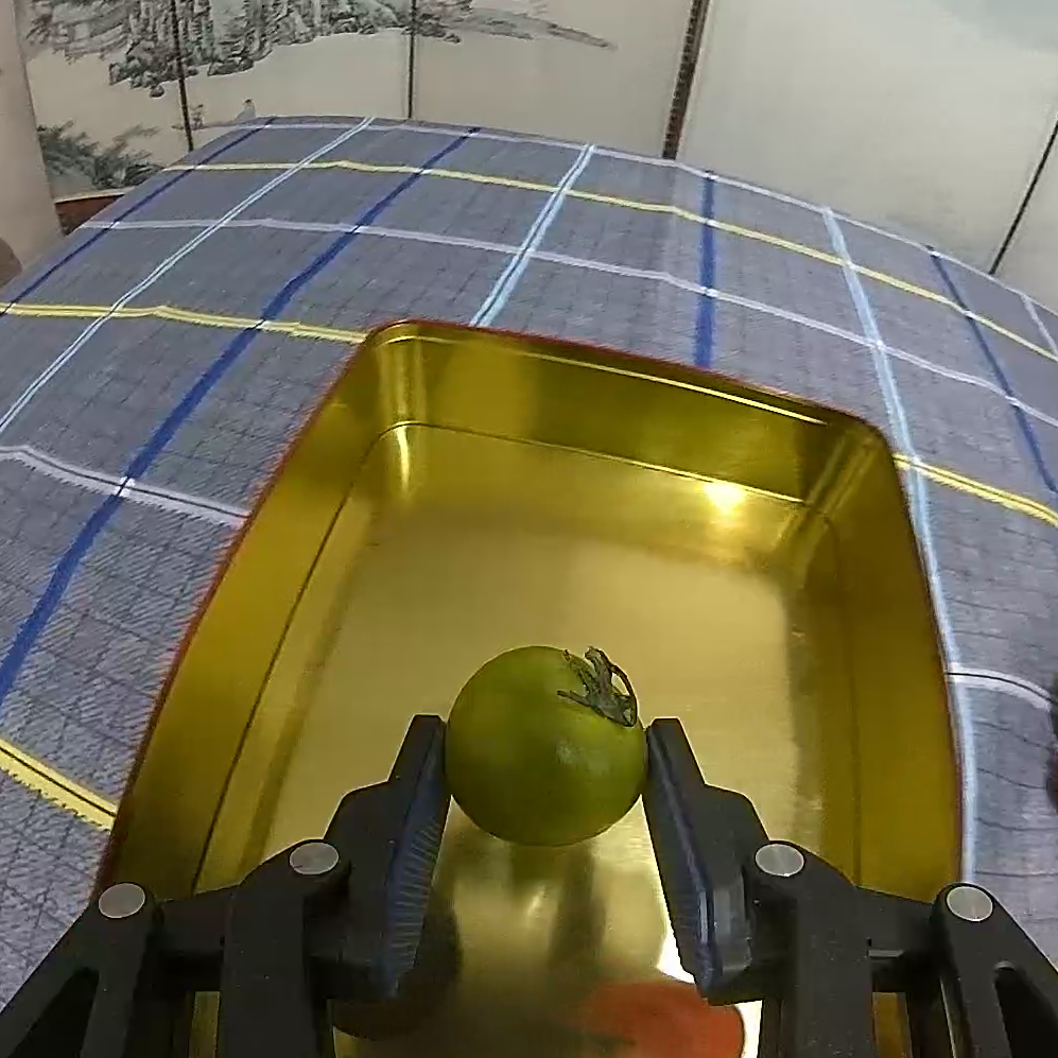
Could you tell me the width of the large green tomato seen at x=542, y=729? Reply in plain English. The real width of the large green tomato seen at x=542, y=729 is roughly 3.5 centimetres.
